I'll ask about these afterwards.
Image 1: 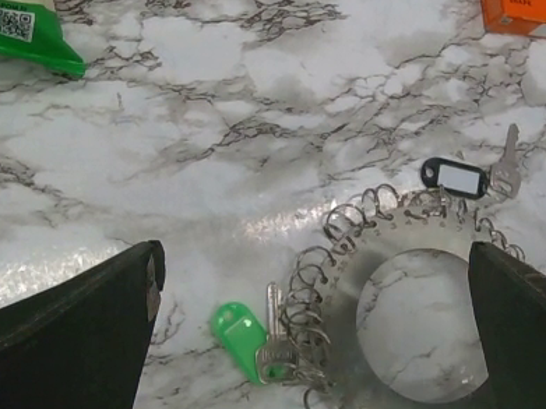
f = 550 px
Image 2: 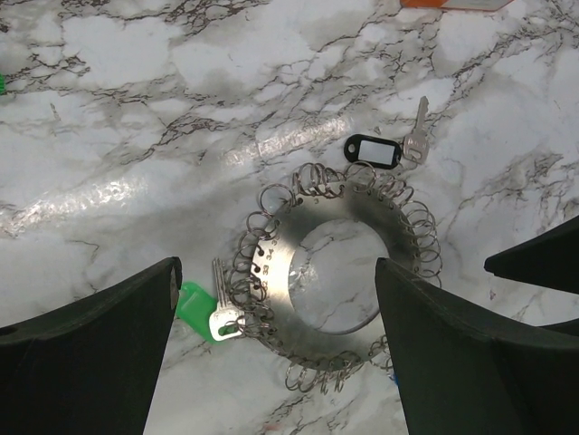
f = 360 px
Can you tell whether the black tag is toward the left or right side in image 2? right
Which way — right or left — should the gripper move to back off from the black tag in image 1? left
